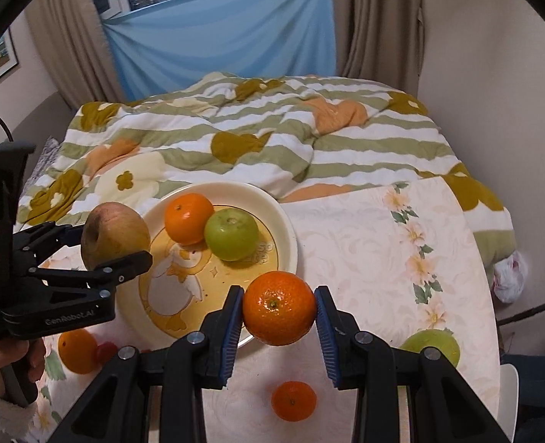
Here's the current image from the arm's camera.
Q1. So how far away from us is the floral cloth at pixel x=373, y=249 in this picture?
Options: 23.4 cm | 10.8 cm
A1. 23.4 cm

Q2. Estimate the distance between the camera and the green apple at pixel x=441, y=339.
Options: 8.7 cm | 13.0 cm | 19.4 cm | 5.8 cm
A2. 13.0 cm

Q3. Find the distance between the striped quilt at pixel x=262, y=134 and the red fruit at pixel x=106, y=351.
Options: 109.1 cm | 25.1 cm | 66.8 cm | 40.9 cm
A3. 66.8 cm

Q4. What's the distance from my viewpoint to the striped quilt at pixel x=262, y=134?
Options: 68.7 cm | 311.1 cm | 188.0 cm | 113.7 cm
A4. 68.7 cm

